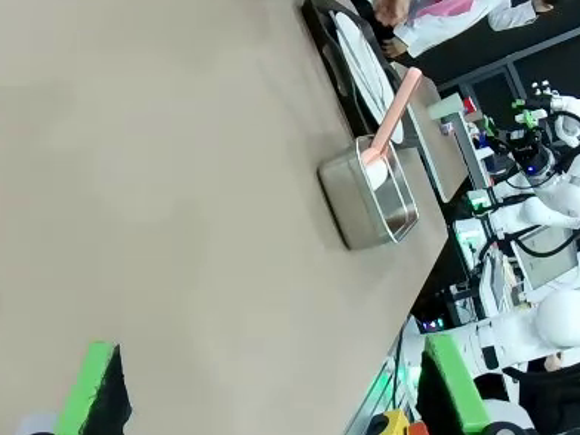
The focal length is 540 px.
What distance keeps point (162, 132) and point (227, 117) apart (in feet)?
0.338

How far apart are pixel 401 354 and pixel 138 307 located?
2.801ft

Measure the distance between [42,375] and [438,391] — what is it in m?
0.183

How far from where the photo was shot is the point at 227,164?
17.23 inches

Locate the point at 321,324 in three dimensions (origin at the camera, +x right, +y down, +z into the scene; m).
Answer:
(0.030, 0.099, 0.490)

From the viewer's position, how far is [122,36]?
1.194 ft

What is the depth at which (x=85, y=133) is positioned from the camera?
302mm

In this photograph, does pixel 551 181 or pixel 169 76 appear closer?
pixel 169 76

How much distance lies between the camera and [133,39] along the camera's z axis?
14.81 inches

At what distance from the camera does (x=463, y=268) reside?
206.7 centimetres

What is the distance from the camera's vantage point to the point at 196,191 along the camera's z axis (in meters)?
0.385

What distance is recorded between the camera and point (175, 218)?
35.4 cm

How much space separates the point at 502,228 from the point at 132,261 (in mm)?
2036

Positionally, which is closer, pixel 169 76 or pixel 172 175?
pixel 172 175

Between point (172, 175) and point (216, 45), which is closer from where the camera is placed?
point (172, 175)

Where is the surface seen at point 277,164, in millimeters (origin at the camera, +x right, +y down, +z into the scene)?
(-12, -51, 521)

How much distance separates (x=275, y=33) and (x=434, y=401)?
597 mm

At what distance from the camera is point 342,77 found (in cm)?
79.2

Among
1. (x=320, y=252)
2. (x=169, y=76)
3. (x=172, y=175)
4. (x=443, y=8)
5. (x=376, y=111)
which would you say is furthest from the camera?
(x=443, y=8)

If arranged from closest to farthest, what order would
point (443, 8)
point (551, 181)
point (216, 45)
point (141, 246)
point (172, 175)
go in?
point (141, 246) < point (172, 175) < point (216, 45) < point (551, 181) < point (443, 8)

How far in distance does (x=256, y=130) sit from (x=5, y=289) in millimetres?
323

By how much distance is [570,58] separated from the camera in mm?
4122

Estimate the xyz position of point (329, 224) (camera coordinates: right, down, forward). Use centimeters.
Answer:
(4.3, 0.7, 58.6)
